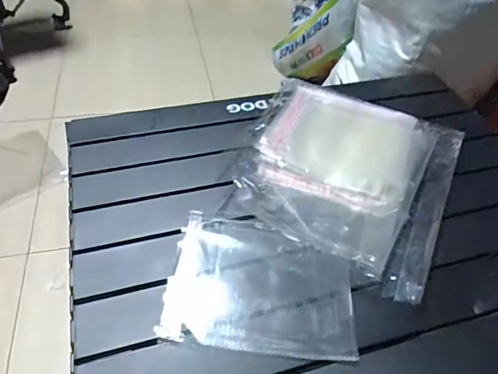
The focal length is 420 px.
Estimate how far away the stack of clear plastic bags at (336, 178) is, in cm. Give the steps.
Opposite edges: (239, 156), (441, 220)
Actual span ≈ 27.0 cm
Apparent span = √((441 - 239)² + (220 - 156)²) = 212 px
Distance = focal length · actual span / apparent span = 420 · 27.0 / 212 = 53.5 cm
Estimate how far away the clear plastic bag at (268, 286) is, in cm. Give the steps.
Opposite edges: (153, 328), (358, 358)
Actual span ≈ 20.7 cm
Apparent span = √((358 - 153)² + (358 - 328)²) = 207 px
Distance = focal length · actual span / apparent span = 420 · 20.7 / 207 = 42.0 cm
